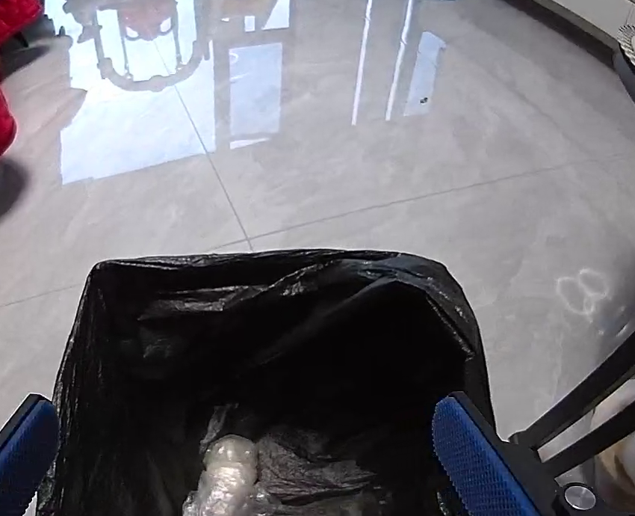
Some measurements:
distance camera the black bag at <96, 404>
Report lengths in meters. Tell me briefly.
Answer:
From the viewpoint of this photo, the black bag at <96, 404> is 0.328m away.
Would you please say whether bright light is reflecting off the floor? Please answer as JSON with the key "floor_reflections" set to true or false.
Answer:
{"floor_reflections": true}
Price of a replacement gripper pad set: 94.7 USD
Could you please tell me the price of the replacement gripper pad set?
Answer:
The replacement gripper pad set costs 94.7 USD.
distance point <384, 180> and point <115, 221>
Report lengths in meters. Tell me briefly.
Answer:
Measured in 3D, the distance from point <384, 180> to point <115, 221> is 0.477m.
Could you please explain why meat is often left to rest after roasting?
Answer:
Resting lets the meat hold on to more of its juices when it is carved.
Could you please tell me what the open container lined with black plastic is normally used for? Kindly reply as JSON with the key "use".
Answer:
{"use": "holding rubbish until it is thrown away"}
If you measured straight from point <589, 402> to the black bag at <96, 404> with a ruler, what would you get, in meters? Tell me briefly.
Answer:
Taking depth into account, point <589, 402> and the black bag at <96, 404> are 0.465m apart.
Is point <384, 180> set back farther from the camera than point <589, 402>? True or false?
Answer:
True
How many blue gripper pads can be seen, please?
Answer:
Two blue pads
